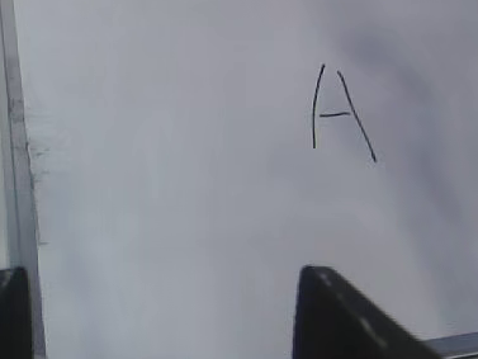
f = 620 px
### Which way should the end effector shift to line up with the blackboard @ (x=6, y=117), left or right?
From what I can see, left.

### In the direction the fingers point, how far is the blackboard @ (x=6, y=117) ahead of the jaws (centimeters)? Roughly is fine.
33 cm along the approach axis.

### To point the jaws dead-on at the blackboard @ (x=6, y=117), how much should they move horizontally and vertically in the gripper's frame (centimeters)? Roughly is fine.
Shift 11 cm to the left and 7 cm down.

